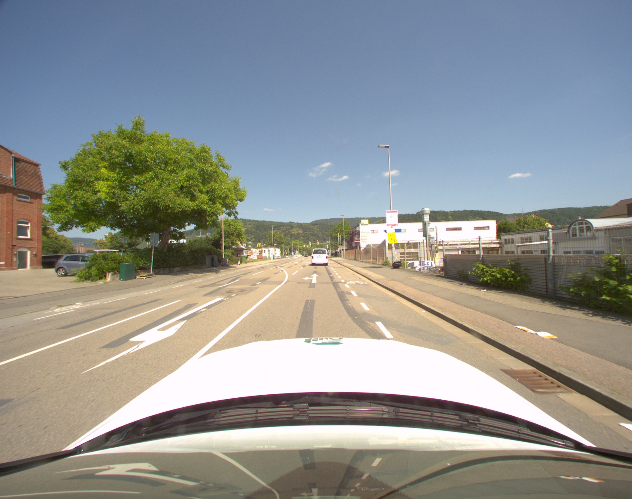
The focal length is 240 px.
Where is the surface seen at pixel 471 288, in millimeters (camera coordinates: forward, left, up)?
(8050, -5155, -1354)

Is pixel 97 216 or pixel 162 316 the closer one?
pixel 162 316

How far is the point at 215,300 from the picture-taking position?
8159 millimetres

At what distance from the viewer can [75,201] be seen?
53.3ft

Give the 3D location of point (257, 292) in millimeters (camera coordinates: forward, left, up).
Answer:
(9594, 2567, -1767)

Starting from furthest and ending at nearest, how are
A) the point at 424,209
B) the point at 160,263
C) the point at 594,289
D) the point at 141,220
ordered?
the point at 424,209, the point at 160,263, the point at 141,220, the point at 594,289

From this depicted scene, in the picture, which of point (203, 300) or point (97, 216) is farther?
point (97, 216)

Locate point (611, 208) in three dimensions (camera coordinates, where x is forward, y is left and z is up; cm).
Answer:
(5478, -6751, 895)

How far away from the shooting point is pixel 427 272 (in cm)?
1270

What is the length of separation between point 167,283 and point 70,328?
33.6 feet

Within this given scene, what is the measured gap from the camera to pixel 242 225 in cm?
3824

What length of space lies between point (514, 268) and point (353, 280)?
7.89 m

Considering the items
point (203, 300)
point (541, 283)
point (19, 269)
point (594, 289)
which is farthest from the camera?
point (19, 269)

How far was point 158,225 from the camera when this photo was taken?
2090cm

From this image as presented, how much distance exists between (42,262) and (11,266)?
278cm

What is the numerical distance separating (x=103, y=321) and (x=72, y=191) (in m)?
15.9

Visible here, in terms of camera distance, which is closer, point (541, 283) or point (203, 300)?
point (541, 283)

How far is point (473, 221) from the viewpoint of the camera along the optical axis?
6430 centimetres

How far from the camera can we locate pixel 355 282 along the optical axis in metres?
12.6

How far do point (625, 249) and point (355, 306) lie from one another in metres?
5.57

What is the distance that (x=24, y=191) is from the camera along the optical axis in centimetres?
2631

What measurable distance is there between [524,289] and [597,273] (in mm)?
1925

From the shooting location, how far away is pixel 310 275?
16166mm
